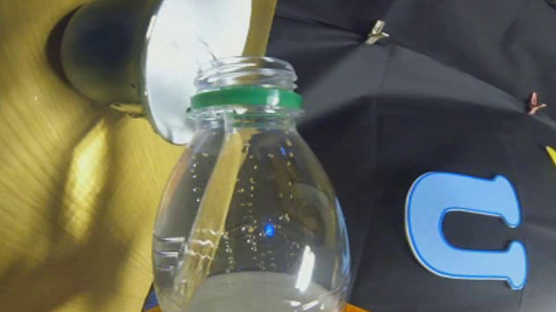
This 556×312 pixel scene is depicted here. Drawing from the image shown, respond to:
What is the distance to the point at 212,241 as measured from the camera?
74mm

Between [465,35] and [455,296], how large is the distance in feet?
1.977

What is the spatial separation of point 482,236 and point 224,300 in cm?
59.4

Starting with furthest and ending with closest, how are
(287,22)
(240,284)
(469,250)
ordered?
(287,22)
(469,250)
(240,284)

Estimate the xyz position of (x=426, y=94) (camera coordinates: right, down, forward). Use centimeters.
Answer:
(30.2, -15.0, 53.5)

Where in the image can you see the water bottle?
(253, 259)

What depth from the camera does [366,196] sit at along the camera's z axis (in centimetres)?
53.3

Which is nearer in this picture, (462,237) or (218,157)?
(218,157)

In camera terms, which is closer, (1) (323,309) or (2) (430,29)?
(1) (323,309)

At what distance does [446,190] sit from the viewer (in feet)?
1.665

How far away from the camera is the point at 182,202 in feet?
0.258

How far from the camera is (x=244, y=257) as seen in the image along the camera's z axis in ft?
0.240

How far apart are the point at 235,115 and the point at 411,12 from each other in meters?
0.637

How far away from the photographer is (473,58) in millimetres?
490

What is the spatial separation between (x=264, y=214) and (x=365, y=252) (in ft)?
1.503

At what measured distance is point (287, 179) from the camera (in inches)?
3.19

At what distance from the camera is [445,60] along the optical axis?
51.3 cm

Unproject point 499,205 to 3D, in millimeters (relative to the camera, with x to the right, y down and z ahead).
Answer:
(468, 97, 479)
